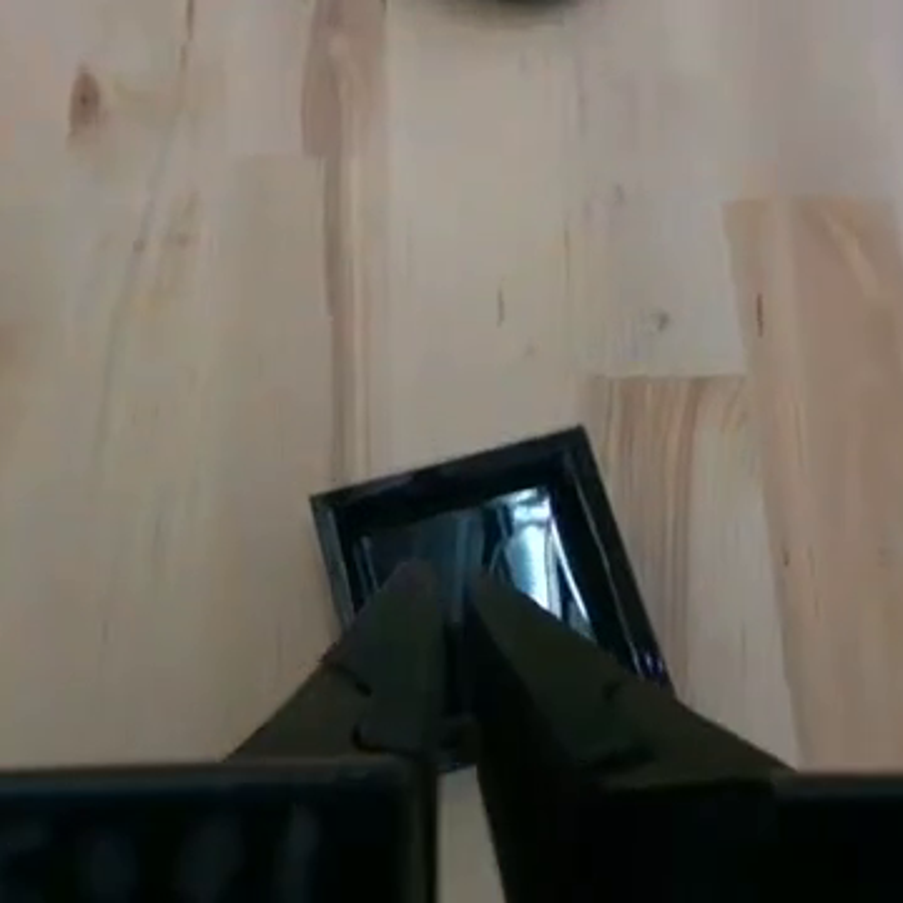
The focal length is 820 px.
Query: What lateral offset separates the square plate at <507, 512> from the gripper's fingertips?
Result: right: 0.7 inches
Query: How far forward, along the gripper's axis, is the square plate at <507, 512> from the tips of the jaws?
Result: ~2.7 inches
